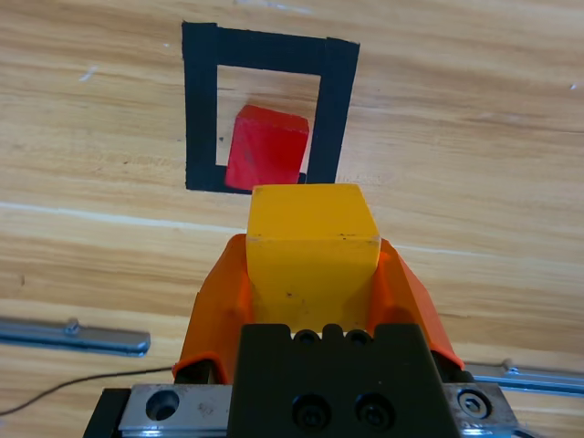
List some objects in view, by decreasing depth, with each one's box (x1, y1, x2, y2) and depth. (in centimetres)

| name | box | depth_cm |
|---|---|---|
| metal rail | [466, 360, 584, 397] | 32.0 |
| metal rail | [0, 318, 151, 357] | 30.3 |
| black tape square | [182, 22, 360, 194] | 20.7 |
| red block | [225, 105, 309, 190] | 19.3 |

